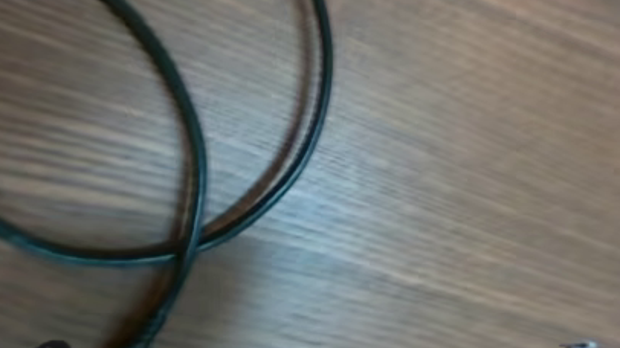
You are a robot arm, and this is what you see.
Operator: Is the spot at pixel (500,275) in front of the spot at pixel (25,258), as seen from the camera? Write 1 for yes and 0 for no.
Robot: 0
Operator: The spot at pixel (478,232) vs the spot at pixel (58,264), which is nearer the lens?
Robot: the spot at pixel (58,264)
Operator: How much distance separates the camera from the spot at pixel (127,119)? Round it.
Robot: roughly 0.16 m
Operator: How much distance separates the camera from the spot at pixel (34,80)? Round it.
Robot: roughly 0.16 m
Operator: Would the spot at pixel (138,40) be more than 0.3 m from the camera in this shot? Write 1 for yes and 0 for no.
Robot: 0
